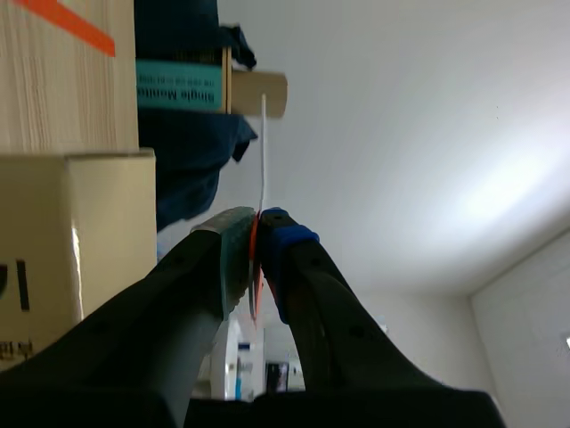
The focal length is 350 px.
What's the length of the vector from pixel (129, 94) to pixel (48, 124)? In metres, please. Answer in a sentence.
They're about 0.172 m apart.
How much distance lies between pixel (468, 228) and pixel (443, 113), point to point? In metres, please. Answer in a sentence.
The distance is about 0.841 m.
Need depth of pixel (129, 94) from the camera. In metres, please. Tell me briefly.
0.431 m or so.
What distance is there between pixel (33, 120) and pixel (339, 161)? In metres, please. Answer in a sentence.
It comes to 1.172 m.
Measure how much further back pixel (524, 264) is relative to pixel (33, 120). In metres, please. Answer in a sentence.
Depth difference is 1.766 m.
What distance separates pixel (339, 161) from the camera? In metres, please. Answer in a sentence.
It's 1.359 m away.
For this image, determine the depth of pixel (48, 124). In metres, please. Tell me briefly.
Depth: 0.276 m.
